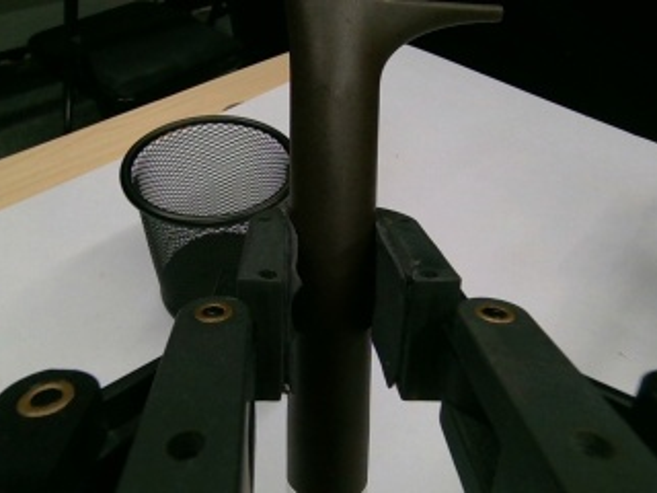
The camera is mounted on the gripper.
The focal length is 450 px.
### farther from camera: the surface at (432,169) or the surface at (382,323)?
the surface at (432,169)

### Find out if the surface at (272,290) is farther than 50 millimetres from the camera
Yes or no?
yes

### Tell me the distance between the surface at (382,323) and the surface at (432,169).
330 millimetres

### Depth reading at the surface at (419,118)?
460 millimetres

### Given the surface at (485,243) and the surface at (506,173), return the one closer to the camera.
the surface at (485,243)

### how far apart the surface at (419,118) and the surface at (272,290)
422 millimetres

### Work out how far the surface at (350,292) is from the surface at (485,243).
271 millimetres

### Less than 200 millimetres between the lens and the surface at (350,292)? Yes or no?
yes

